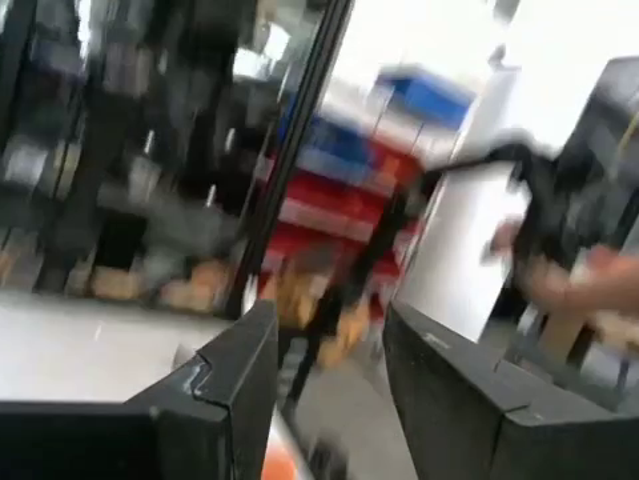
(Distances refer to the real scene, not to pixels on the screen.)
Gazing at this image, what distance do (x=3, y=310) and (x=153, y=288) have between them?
26.2cm

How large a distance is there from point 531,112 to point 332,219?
1.410 metres

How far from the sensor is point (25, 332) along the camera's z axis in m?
0.651

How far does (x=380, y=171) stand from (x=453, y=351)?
9.117 ft

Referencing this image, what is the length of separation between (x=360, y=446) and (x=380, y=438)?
16.5cm

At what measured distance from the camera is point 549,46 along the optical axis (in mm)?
2727

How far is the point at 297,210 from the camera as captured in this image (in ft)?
8.287

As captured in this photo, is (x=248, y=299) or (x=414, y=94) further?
(x=414, y=94)

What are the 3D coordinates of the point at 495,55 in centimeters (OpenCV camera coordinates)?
(107.8, -113.8, 276.5)

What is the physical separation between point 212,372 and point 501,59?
3126 millimetres

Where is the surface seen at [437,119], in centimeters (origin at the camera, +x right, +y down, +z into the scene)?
(73.2, -75.8, 279.6)

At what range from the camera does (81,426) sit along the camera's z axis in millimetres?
33

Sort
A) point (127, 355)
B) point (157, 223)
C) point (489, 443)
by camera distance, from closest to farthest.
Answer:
point (489, 443) < point (127, 355) < point (157, 223)

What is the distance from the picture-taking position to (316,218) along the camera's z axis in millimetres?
2616

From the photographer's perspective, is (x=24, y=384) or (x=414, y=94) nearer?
(x=24, y=384)

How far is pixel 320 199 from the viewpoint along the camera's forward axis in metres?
2.618

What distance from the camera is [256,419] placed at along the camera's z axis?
0.076 m

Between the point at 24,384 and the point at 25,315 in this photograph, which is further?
the point at 25,315

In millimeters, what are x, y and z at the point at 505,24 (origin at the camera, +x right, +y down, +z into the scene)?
(1122, -1310, 2734)

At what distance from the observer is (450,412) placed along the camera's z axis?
0.230ft

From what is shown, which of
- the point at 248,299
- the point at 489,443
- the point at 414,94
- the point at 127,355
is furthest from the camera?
the point at 414,94

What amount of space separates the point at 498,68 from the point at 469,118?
1.089ft

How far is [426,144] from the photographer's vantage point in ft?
9.295
